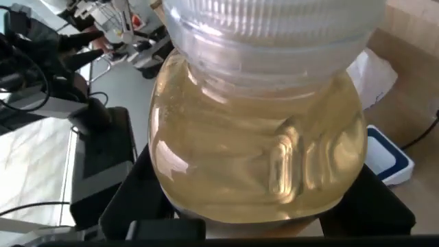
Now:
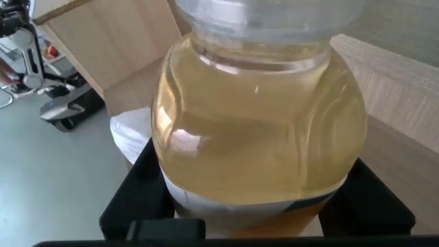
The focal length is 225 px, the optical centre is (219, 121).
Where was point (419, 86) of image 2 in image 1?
out of view
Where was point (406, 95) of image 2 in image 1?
out of view
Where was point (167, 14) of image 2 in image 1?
out of view
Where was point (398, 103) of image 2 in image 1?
out of view
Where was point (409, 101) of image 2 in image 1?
out of view
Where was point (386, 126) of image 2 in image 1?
out of view
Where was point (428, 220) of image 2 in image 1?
out of view
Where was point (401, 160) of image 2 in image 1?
out of view
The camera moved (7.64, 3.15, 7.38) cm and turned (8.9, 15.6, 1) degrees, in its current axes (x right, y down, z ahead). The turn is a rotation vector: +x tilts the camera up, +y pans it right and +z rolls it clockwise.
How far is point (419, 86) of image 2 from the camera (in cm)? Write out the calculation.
Match in image 1: out of view, so can't triangulate
Depth by eye ≈ 31.4 cm
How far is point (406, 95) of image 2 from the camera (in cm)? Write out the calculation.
Match in image 1: out of view, so can't triangulate
Depth by eye ≈ 33.8 cm
